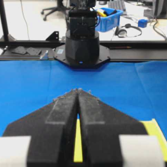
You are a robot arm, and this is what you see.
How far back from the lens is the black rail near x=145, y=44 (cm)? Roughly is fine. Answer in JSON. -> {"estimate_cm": 101}
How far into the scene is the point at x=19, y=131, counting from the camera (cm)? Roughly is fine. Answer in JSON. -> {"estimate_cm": 8}
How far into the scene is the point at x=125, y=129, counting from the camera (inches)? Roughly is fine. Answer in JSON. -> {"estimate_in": 3}
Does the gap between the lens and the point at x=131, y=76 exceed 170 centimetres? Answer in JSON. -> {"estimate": false}
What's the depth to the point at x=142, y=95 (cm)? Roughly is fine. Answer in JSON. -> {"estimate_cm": 69}
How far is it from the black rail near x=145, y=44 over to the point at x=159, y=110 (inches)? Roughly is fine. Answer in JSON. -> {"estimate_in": 18}
